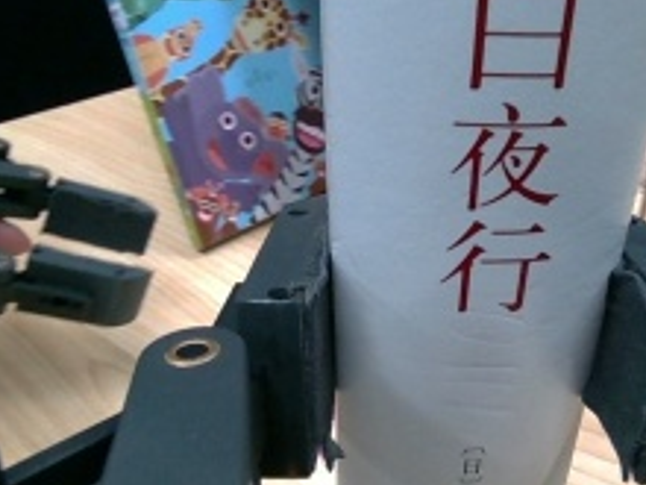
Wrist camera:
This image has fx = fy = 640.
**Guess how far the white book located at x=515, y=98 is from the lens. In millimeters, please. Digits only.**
65

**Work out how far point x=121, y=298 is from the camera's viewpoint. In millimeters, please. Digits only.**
231

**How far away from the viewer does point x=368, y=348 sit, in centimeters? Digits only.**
8.6

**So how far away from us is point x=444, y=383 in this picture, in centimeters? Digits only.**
8.3

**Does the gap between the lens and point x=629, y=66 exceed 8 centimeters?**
No

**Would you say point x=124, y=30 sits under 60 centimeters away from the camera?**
Yes

